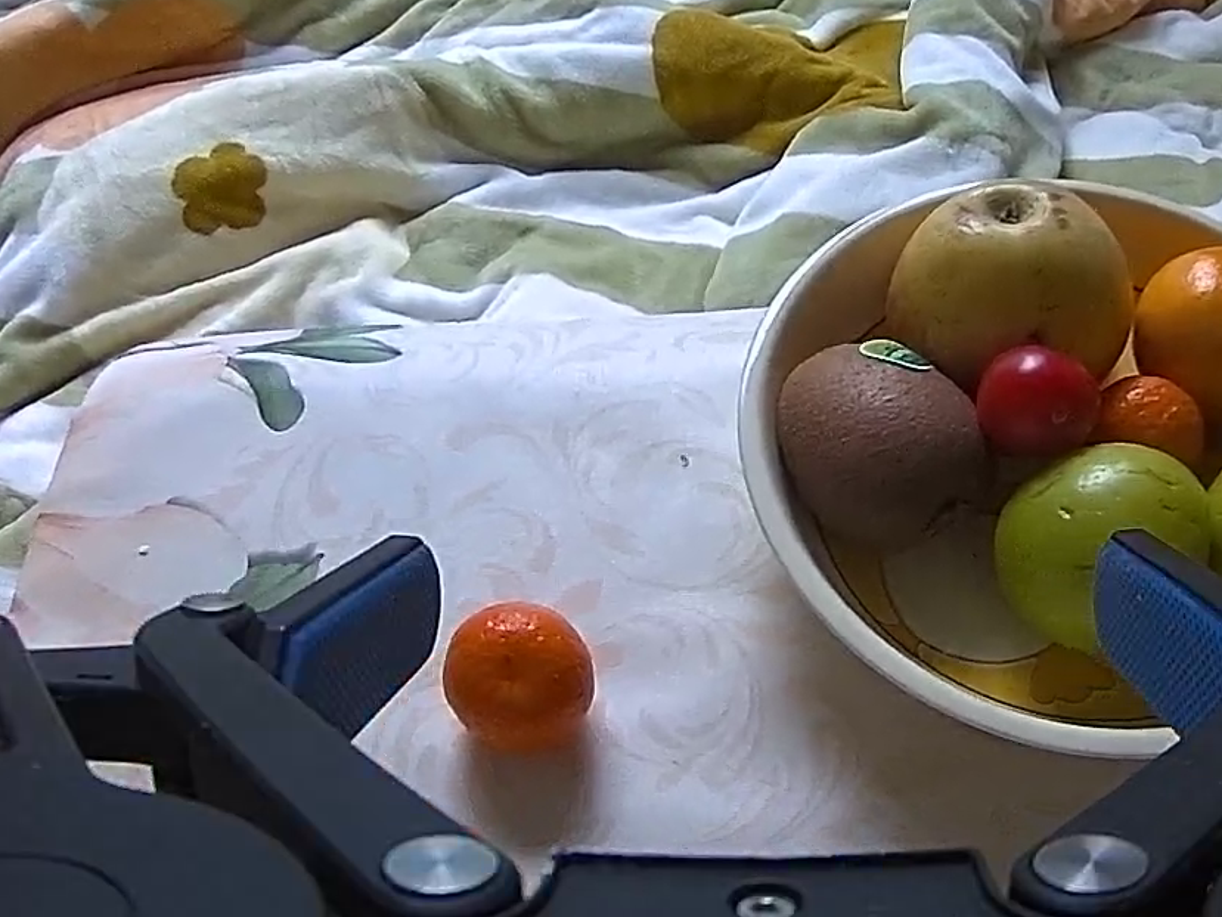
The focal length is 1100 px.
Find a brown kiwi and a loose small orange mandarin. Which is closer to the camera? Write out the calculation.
Brown kiwi: at (880, 445), depth ≈ 27.5 cm
Loose small orange mandarin: at (518, 674), depth ≈ 24.3 cm
Depths: 24.3 < 27.5
Answer: loose small orange mandarin
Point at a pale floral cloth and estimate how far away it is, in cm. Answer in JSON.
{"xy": [589, 493], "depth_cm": 31.5}
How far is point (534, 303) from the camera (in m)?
0.598
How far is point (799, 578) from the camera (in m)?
0.258
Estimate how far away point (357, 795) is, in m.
0.068
